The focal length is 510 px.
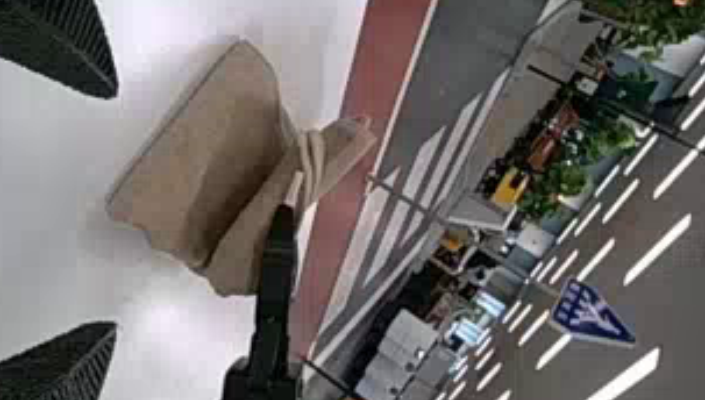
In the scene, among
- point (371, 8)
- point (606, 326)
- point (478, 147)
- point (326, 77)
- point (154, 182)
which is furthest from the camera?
point (478, 147)

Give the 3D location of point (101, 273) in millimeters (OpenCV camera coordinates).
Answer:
(-212, 62, 406)

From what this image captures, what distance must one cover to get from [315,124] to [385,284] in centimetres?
686.4

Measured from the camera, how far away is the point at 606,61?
9.207 meters

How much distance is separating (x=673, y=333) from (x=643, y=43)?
16.410 feet

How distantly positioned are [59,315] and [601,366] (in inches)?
246.31

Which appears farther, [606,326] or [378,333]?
[378,333]

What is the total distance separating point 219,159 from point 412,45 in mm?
2899

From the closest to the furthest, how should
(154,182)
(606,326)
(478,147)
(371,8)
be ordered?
(154,182), (371,8), (606,326), (478,147)

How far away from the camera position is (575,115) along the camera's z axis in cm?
1078.4

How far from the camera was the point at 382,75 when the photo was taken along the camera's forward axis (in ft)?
9.809

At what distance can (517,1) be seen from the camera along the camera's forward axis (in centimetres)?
485.3

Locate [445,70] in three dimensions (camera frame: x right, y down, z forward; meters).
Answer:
(0.725, -1.021, 4.079)

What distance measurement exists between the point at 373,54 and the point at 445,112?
2.262m

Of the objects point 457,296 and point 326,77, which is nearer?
point 326,77

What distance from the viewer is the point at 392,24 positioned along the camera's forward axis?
269.9cm

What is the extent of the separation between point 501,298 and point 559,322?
8.104m

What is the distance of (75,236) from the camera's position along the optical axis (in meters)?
0.358

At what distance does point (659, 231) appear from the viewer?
22.173 feet

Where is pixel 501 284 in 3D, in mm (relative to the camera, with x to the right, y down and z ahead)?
(3106, 1796, 10875)

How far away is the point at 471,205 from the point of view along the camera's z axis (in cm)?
777.2

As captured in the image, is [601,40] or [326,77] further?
[601,40]

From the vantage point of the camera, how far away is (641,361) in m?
4.920
